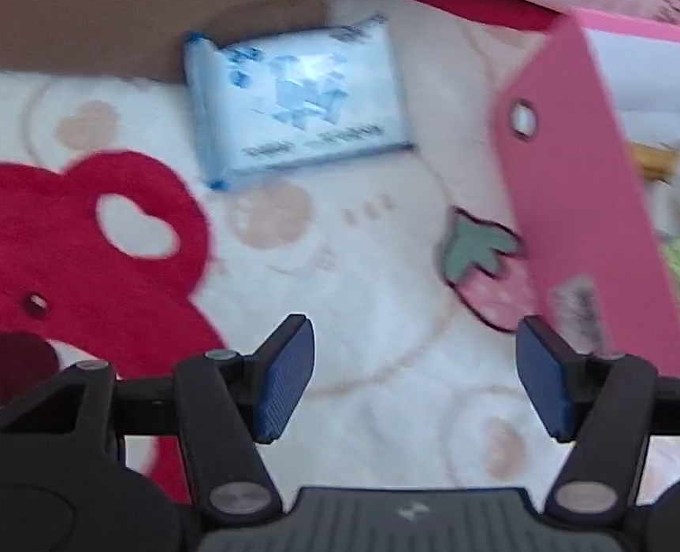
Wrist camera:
How far away does the surface at (437, 156) sit from the point where this was shot?
Answer:
35.2 cm
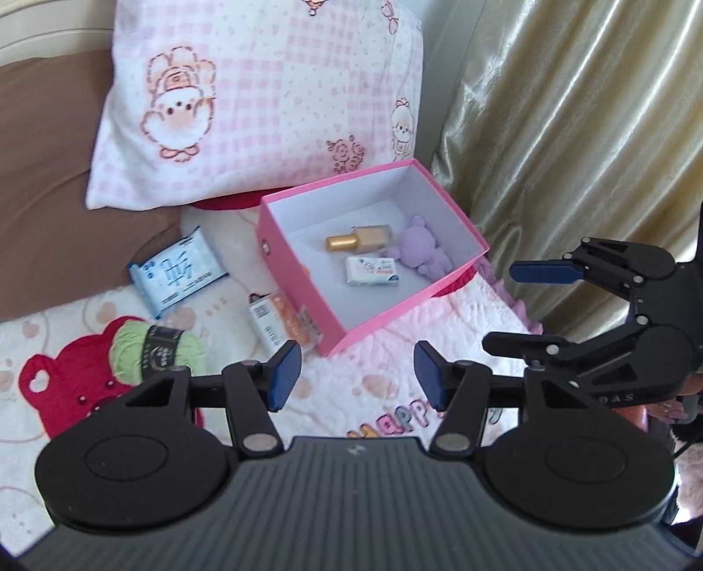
How far away does the surface at (169, 241) sit from the point where this was shot?
Answer:
41.3 cm
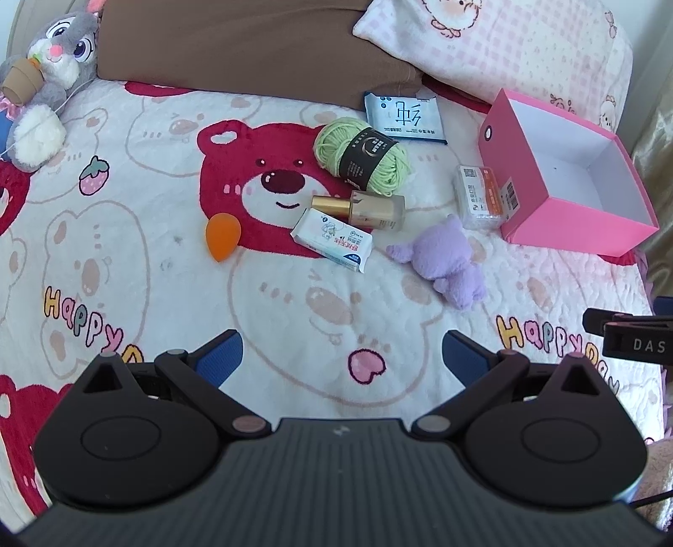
How far away does the surface at (552, 253) sit from the point where this was shot?
Answer:
38.4 cm
